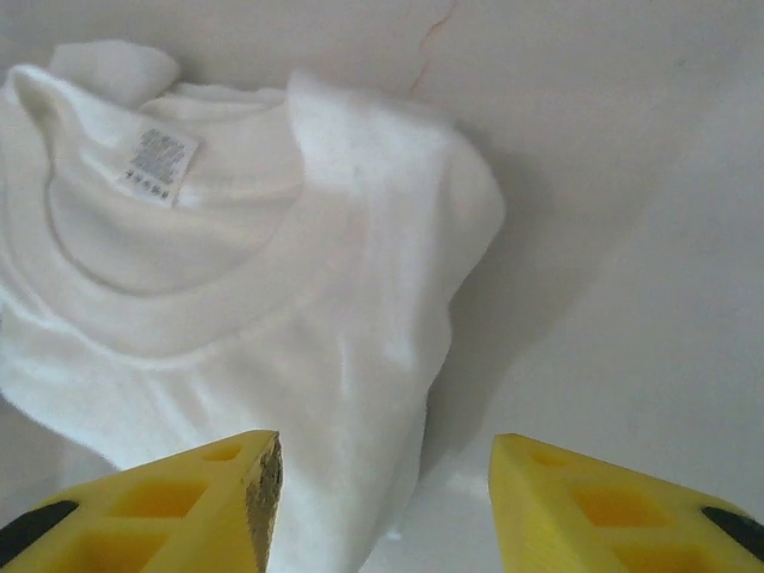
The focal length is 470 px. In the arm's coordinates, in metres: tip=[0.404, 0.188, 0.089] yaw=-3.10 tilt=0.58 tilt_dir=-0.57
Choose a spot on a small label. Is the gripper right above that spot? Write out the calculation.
Small label: at (159, 158)
Spot straight below the gripper: (488, 360)
Gap right in the image ≈ -0.119 m
Gap up in the image ≈ 0.070 m
Image right, in the arm's axes = (cos(yaw), sin(yaw)) = (cos(-3.10), sin(-3.10)) = (-0.999, -0.042)
Image up, in the arm's axes = (-sin(yaw), cos(yaw)) = (0.042, -0.999)
Move = gap right × image right + gap up × image up = -0.119 × (-0.999, -0.042) + 0.070 × (0.042, -0.999) = (0.122, -0.065) m
Goal = tip + move = (0.404, 0.188) + (0.122, -0.065) = (0.526, 0.123) m
Length of the move = √(0.122² + (-0.065)²) = 0.138 m
Lined up (within 0.02 m)? 0.138 ≥ 0.02, so no
